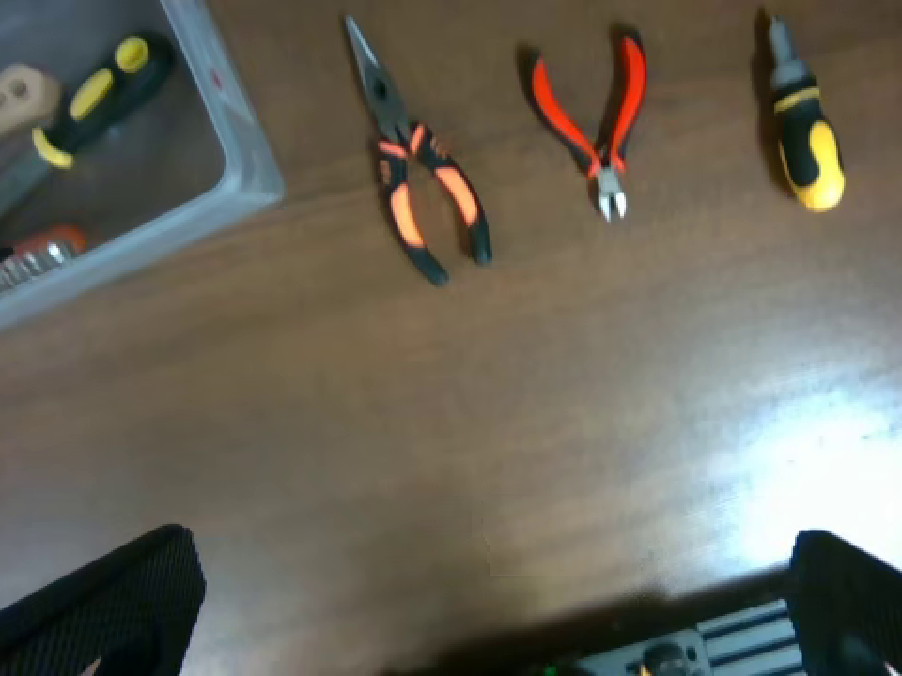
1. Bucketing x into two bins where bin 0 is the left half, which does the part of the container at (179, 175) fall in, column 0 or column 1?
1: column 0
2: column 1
1
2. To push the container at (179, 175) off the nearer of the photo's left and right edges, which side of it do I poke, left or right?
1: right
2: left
1
